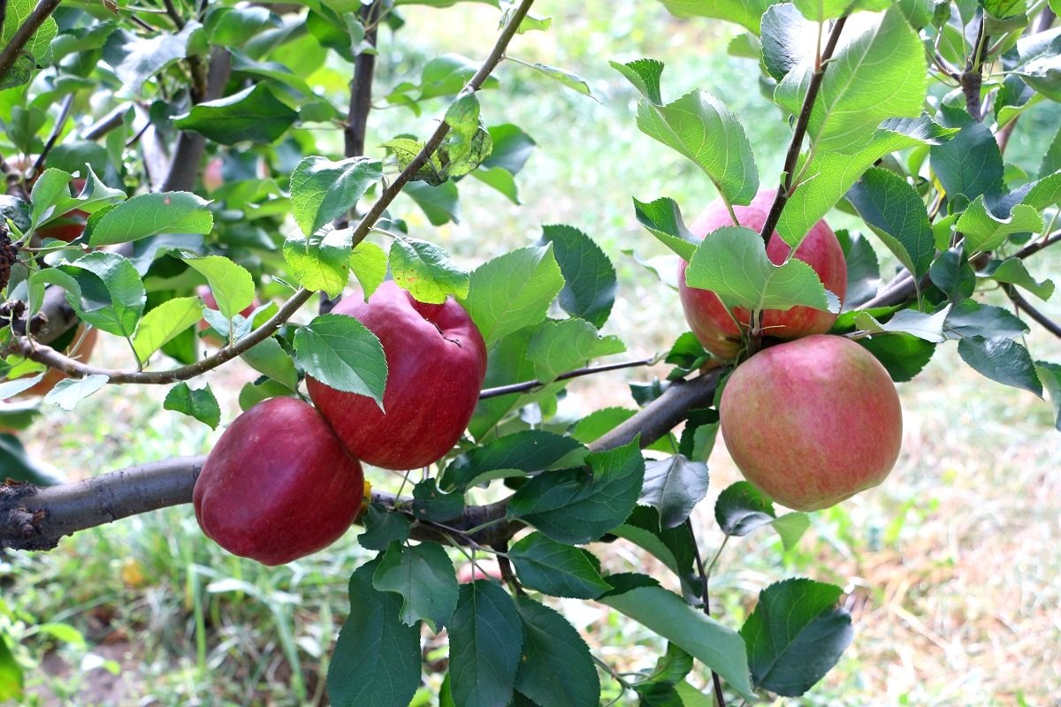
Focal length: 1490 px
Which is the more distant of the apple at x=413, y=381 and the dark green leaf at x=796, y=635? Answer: dark green leaf
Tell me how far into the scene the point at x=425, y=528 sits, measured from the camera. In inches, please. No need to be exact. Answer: 26
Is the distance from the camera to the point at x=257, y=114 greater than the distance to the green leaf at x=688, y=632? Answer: Yes
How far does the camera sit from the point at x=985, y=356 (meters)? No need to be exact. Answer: 0.61
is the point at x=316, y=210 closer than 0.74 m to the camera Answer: Yes
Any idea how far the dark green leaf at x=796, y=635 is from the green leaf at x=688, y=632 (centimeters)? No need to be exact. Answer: 10
